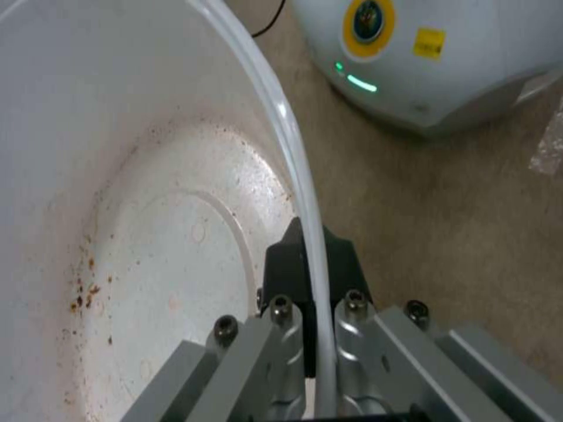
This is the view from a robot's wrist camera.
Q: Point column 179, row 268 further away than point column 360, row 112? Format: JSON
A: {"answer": false}
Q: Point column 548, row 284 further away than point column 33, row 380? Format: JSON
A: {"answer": true}
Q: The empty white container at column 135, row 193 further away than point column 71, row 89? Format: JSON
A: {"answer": true}
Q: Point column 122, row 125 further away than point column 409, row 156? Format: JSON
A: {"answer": false}
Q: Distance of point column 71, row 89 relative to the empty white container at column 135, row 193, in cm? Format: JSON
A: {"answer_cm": 6.0}
